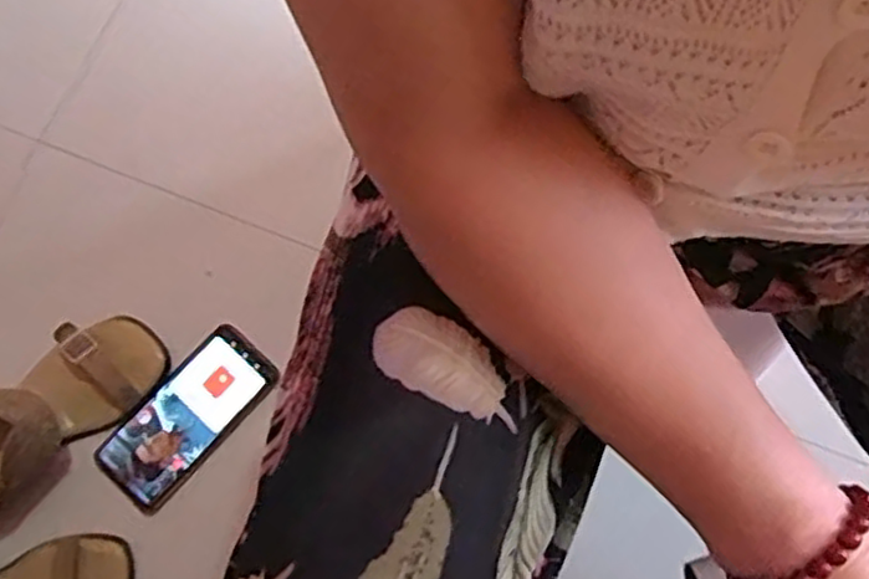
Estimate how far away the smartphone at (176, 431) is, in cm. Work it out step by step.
Edge pixels: (254, 345), (119, 488)
Actual span parallel to the image plane ≈ 18.1 cm
Span in pixels = √((254 - 119)² + (488 - 345)²) = 197 px
Focal length ≈ 800 px
Depth = focal length × actual span / span in pixels = 800 × 18.1 / 197 = 73.5 cm
